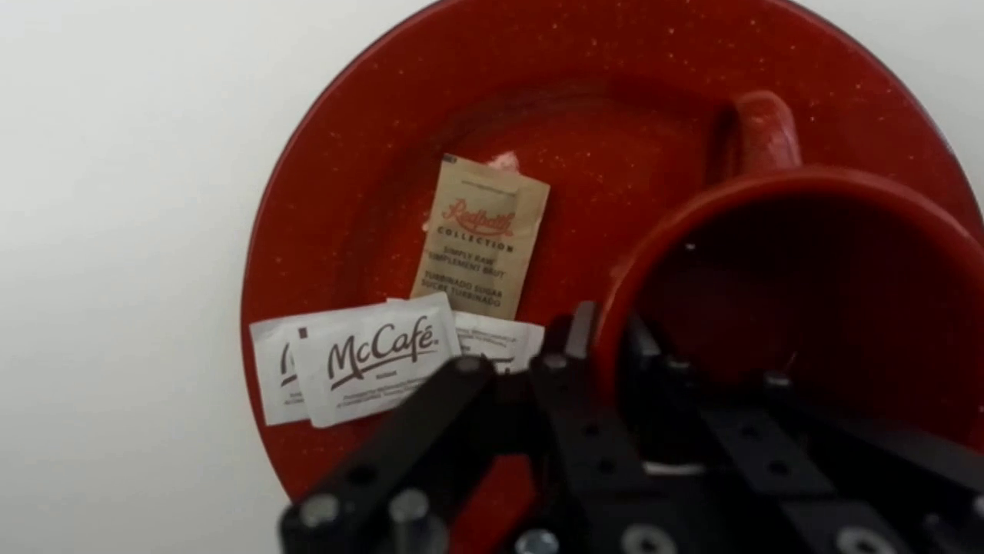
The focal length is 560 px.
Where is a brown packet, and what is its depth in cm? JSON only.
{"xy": [482, 238], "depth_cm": 22.0}
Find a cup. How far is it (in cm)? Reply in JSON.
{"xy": [815, 184], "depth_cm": 12.2}
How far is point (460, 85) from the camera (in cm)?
20.5
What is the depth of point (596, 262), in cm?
21.6
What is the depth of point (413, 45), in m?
0.199
